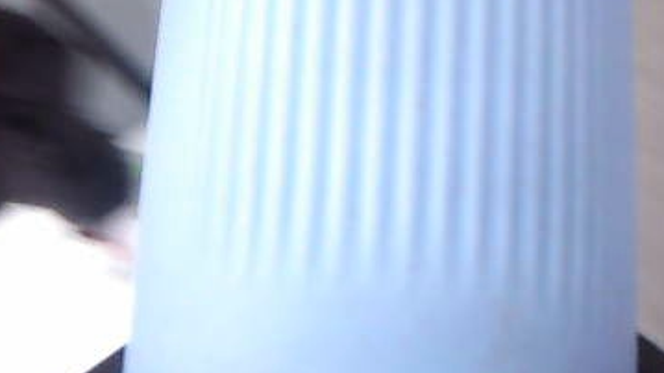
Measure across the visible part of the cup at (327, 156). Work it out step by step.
Actual size ≈ 5.2 cm
Edges: (145, 157), (633, 155)
Size in pixels = √((633 − 145)² + (157 − 155)²) = 488 px
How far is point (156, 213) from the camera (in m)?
0.085
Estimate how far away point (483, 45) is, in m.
0.078
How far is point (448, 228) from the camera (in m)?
0.074
